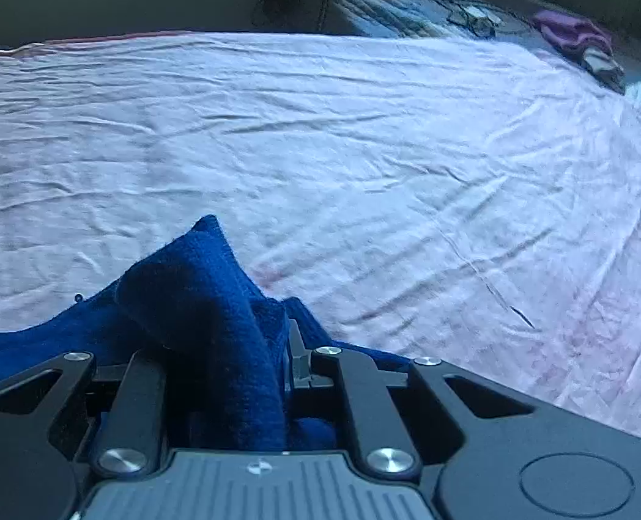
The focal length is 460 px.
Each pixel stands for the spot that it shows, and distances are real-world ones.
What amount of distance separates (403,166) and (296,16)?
0.884 m

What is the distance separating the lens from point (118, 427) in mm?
67

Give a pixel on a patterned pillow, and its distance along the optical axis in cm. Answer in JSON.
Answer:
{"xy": [386, 1], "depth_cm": 79.9}

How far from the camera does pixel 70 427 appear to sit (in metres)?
0.069

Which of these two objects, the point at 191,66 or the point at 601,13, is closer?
the point at 191,66

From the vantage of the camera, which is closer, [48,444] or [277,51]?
[48,444]

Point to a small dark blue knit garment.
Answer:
(202, 307)

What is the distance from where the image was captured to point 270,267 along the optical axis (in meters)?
0.279

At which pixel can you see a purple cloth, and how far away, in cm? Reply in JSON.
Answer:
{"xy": [569, 32], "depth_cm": 91.9}

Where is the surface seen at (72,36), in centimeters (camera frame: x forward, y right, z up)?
(110.8, -73.9, 67.6)

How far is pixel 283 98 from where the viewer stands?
41.7 cm

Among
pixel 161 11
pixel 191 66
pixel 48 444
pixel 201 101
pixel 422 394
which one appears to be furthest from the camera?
pixel 161 11

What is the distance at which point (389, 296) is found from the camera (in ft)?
0.920

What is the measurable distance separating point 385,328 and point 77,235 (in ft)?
0.659

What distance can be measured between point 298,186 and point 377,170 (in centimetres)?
7.4

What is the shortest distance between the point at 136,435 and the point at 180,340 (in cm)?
3.1

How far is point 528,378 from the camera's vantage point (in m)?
0.255

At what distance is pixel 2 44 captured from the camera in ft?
3.439

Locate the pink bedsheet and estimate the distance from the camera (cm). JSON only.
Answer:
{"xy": [325, 153], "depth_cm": 37.1}

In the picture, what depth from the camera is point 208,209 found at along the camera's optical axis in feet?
0.984

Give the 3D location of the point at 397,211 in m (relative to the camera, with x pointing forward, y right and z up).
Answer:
(0.337, 0.058, 0.035)
